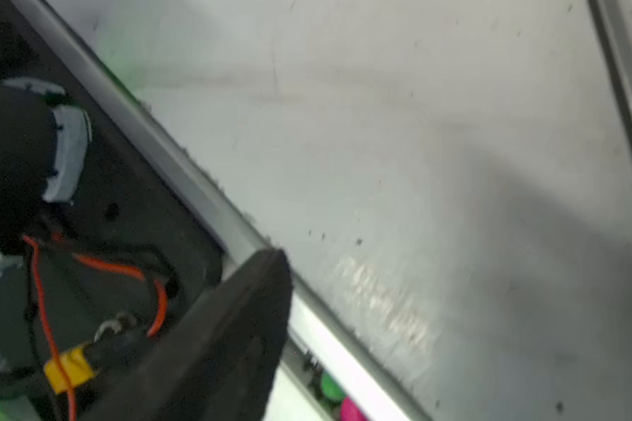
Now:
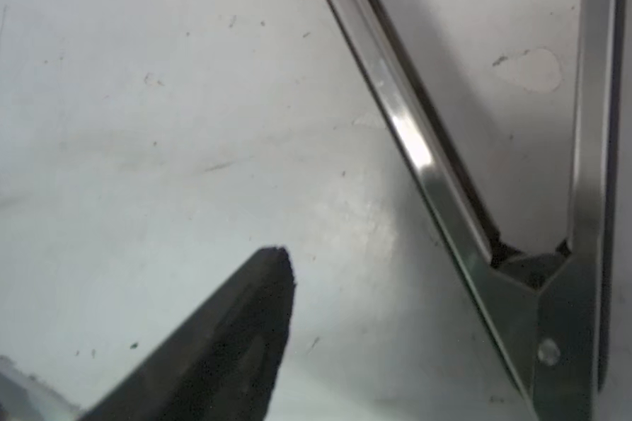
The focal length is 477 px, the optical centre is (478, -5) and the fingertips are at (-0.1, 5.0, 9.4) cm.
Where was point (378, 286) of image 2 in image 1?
[572, 263]
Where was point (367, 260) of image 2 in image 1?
[568, 238]
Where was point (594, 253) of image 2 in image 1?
out of view
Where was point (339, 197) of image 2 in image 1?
[553, 182]
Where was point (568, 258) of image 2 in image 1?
out of view
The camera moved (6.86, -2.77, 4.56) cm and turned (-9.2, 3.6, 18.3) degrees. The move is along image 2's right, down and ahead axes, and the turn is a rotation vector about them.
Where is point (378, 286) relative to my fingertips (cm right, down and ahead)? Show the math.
Match in image 1: (572, 263)
Lens distortion: small
Corrected for the turn = (572, 263) rotated by (9.2, -3.6, -18.3) degrees = (598, 134)
Disparity in x = 598 - 378 = 220 px
Pixels from centre = 598 - 478 = 120 px
Depth = (focal length × move right - pixels from centre × move ahead) / disparity = (477 × 6.86 - 120 × 4.56) / 220 = (3272.22 - 547.2) / 220 = 2725.02 / 220 = 12.4 cm
Right of the camera ≈ -2.6 cm
Down from the camera ≈ 7.1 cm
Offset = (right, down, depth) - fingertips = (-2.6, 7.1, 12.4) - (-0.1, 5.0, 9.4) = (-2.5, 2.1, 3.0) cm
Between the fingers? no
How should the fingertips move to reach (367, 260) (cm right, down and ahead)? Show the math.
Match in image 1: (568, 238)
Lens distortion: small
Corrected for the turn = (568, 238) rotated by (9.2, -3.6, -18.3) degrees = (588, 115)
Disparity in x = 588 - 367 = 221 px
Pixels from centre = 588 - 478 = 110 px
Depth = (focal length × move right - pixels from centre × move ahead) / disparity = (477 × 6.86 - 110 × 4.56) / 221 = (3272.22 - 501.6) / 221 = 2770.62 / 221 = 12.5 cm
Right of the camera ≈ -2.9 cm
Down from the camera ≈ 6.5 cm
Offset = (right, down, depth) - fingertips = (-2.9, 6.5, 12.5) - (-0.1, 5.0, 9.4) = (-2.8, 1.5, 3.1) cm
Between the fingers? no
